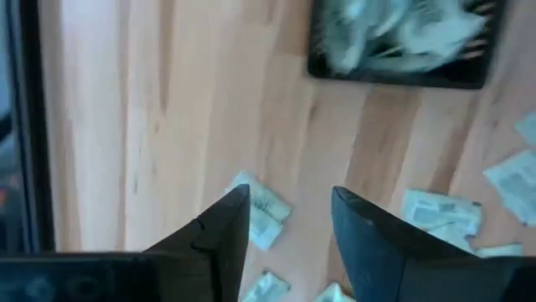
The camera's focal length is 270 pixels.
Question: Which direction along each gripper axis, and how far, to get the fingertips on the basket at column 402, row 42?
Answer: Right 7.3 centimeters, up 6.3 centimeters, forward 8.7 centimeters

